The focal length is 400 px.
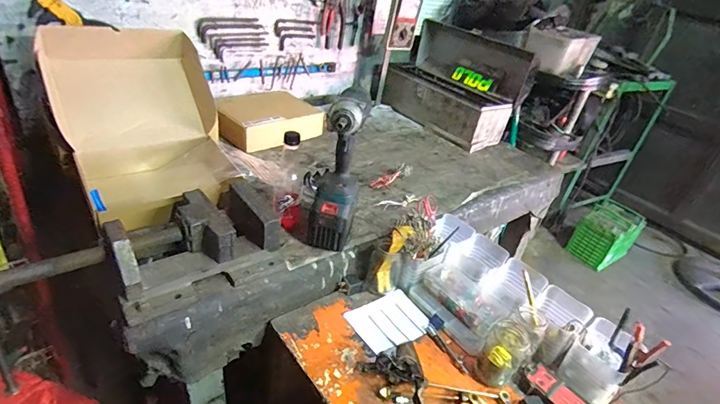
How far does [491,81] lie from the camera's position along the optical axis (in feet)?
4.79

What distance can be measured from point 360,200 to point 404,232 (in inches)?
9.82

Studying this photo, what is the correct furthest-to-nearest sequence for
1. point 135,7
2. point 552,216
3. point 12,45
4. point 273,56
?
point 552,216 → point 273,56 → point 135,7 → point 12,45

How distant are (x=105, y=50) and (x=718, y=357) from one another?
6.772 ft

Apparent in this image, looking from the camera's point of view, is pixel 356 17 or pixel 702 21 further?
pixel 702 21

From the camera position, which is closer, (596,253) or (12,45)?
(12,45)

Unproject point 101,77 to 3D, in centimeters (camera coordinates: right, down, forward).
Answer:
(-53.1, -25.6, 82.0)

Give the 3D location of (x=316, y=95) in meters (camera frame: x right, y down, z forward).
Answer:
(-0.150, -0.372, 1.393)

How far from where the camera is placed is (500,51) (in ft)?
4.67

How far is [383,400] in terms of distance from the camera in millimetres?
608

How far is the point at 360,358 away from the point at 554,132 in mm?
1127

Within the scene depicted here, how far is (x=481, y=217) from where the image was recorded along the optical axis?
1050 mm

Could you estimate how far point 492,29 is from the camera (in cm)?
140.9

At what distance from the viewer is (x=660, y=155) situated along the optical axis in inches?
86.96

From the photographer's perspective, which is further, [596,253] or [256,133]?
[596,253]

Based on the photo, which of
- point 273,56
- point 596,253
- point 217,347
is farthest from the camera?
point 596,253

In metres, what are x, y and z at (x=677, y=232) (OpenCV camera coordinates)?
(1.741, 0.166, 2.185)

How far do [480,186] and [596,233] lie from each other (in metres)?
0.98

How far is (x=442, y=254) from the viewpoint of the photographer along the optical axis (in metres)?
0.82

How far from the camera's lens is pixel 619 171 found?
2156mm

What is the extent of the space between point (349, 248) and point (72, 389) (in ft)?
2.42

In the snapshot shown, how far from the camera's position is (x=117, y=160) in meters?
0.83

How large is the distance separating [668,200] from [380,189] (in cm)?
203.2
